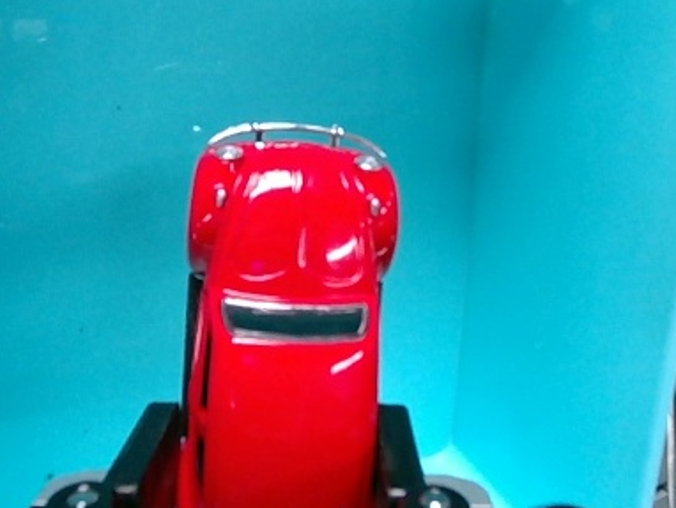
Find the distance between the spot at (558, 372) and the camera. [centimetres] The z-distance from the camera to the spot at (558, 372) is 25.1 centimetres.
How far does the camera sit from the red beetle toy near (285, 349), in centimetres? From the lens, the red beetle toy near (285, 349) is about 13.3 centimetres away.
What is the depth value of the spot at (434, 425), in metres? Looking through the camera, the spot at (434, 425) is about 0.308 metres away.
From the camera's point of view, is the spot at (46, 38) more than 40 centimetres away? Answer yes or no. No.
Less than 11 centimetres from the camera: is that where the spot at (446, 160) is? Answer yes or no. No.
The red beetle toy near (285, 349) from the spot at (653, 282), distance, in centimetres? Measured point to point, the red beetle toy near (285, 349) and the spot at (653, 282) are 13.1 centimetres apart.
